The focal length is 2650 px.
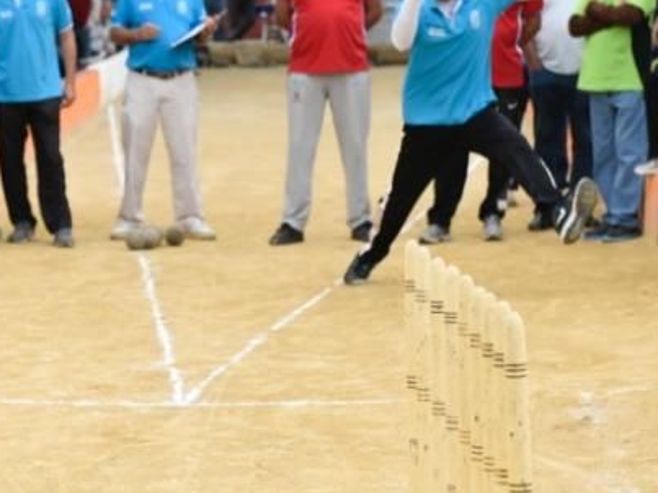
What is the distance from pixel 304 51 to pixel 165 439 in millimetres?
6491

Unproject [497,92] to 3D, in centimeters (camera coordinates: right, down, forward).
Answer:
(104, -95, 1642)

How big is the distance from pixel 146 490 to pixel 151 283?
5487 millimetres

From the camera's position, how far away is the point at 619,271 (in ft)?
46.6

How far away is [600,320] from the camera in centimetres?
1240

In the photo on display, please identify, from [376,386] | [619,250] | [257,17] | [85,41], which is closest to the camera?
[376,386]

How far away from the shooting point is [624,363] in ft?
36.7

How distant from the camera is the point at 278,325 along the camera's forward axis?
41.0 ft

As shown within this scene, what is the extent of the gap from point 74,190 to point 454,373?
44.7 ft

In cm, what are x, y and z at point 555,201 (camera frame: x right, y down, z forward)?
(119, -24, 1397)

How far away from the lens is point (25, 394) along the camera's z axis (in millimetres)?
10601

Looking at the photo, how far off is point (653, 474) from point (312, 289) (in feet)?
16.3

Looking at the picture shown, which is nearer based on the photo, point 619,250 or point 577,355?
point 577,355

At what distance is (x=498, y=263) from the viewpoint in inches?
576

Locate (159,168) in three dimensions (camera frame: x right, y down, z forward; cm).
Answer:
(-139, -64, 2168)

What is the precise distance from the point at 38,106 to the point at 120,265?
144 centimetres

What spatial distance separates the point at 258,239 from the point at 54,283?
2.48m

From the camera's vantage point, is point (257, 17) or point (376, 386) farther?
point (257, 17)

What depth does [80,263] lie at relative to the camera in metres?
15.1

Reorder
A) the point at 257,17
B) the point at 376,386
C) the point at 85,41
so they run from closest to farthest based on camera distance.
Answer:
the point at 376,386 < the point at 85,41 < the point at 257,17

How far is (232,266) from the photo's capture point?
14.9 meters

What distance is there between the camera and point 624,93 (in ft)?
49.6

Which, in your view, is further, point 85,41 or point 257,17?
point 257,17
